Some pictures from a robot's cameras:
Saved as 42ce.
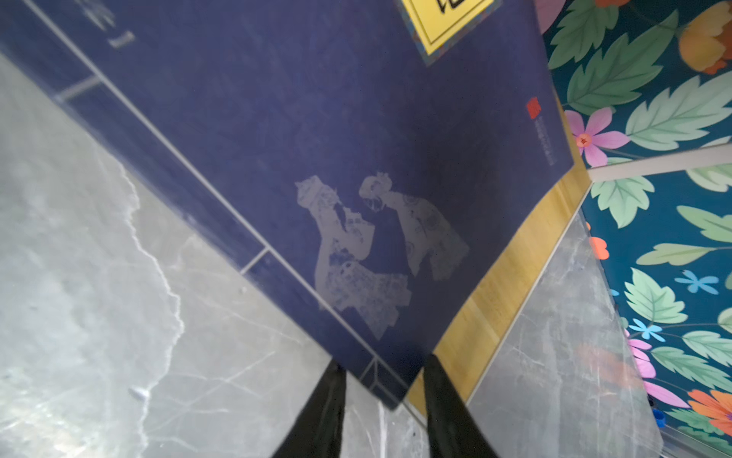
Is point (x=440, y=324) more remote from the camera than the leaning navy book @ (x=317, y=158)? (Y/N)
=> Y
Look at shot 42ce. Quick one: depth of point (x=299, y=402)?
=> 5.2 in
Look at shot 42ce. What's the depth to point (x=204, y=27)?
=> 2.5 in
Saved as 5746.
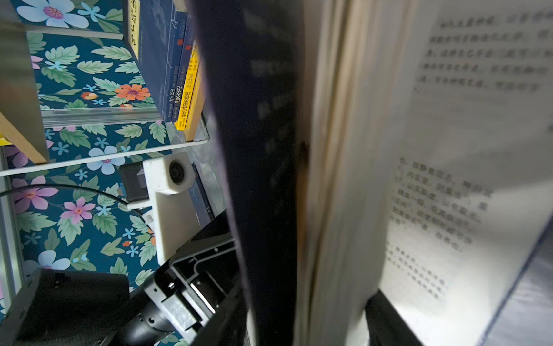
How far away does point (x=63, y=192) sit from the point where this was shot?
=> 27.3 in
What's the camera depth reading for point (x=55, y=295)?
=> 7.2 in
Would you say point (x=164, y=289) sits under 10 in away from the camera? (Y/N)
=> Y
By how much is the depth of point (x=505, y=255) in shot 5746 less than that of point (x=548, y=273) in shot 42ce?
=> 5.9 in
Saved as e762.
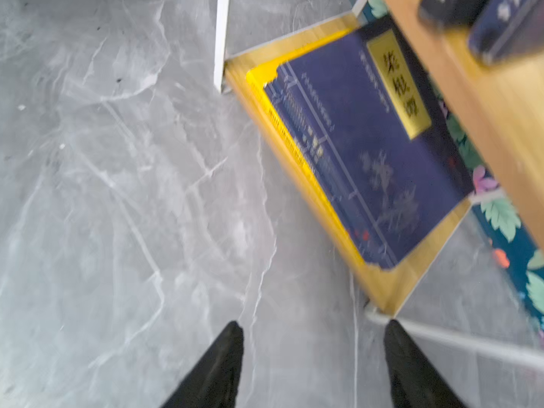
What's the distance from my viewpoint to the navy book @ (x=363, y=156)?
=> 8.8 in
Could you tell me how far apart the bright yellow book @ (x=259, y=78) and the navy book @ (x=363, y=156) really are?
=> 4.7 in
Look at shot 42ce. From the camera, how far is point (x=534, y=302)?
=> 8.9 in
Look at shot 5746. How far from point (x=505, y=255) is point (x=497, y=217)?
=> 0.6 in
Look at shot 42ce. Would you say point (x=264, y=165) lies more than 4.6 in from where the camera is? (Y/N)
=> N
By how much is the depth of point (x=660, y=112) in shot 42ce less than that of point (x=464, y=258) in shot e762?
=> 5.3 in
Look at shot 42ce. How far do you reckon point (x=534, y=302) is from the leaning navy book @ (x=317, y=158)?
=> 9.0 in
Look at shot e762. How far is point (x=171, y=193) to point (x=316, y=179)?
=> 5.3 in
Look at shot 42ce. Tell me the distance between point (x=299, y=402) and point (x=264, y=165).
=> 4.7 in
